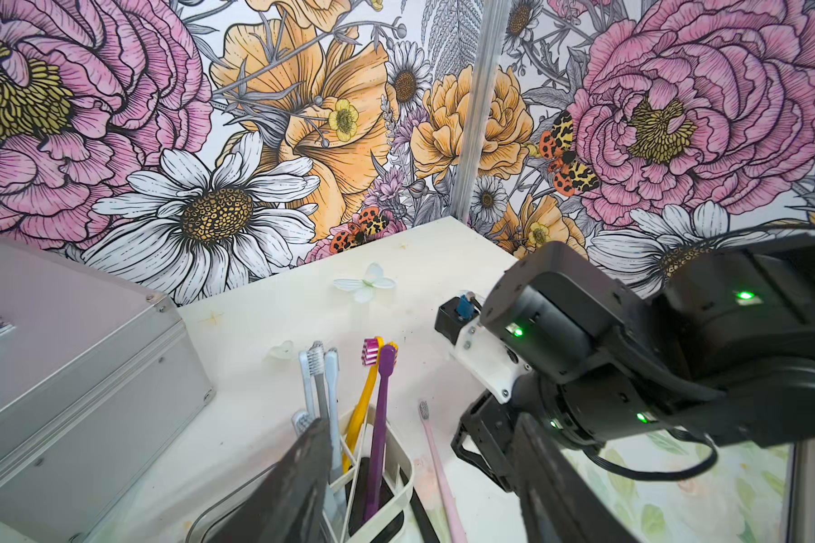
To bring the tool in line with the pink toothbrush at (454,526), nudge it right.
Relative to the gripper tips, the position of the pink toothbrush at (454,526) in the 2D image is lower.
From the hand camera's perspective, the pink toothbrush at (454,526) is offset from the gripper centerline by 27.5cm down.
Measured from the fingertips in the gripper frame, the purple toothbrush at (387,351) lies 3.1cm to the left, 8.5cm down and 12.9cm forward.
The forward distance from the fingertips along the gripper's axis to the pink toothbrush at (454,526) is 10.0cm.
